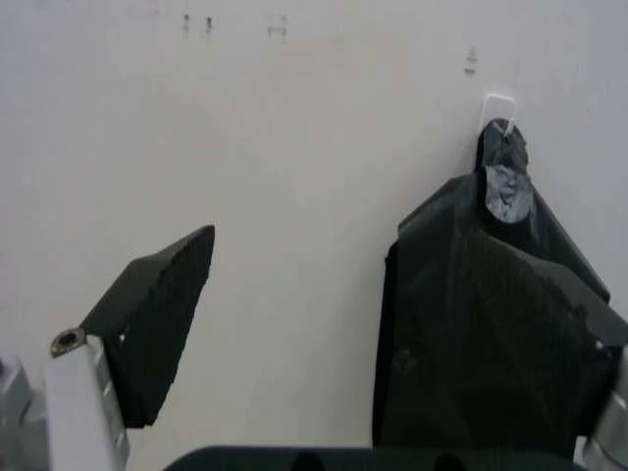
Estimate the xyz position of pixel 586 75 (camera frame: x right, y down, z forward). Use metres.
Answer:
(0.407, -0.183, 0.473)

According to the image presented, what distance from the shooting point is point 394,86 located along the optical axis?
46.1 centimetres

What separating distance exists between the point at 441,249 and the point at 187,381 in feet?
1.36

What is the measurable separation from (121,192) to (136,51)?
15.0 cm

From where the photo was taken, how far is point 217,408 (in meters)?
0.52

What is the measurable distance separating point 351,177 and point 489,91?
8.81 inches

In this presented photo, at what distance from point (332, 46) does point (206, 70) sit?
0.18m

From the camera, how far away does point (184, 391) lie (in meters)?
0.51

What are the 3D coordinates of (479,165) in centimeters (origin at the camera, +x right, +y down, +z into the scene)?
(24.0, -7.9, 45.8)

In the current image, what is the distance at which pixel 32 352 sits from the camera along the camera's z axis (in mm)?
487

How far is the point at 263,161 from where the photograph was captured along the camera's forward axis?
46.6 centimetres

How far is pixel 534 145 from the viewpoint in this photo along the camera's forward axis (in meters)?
0.48

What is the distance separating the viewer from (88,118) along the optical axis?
1.452 ft

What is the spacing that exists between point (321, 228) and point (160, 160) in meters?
0.24

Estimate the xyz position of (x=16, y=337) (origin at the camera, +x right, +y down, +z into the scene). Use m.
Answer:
(-0.453, 0.112, 0.481)

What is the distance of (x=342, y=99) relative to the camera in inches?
18.10

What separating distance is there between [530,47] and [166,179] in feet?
1.81

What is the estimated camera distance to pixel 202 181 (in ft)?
1.52
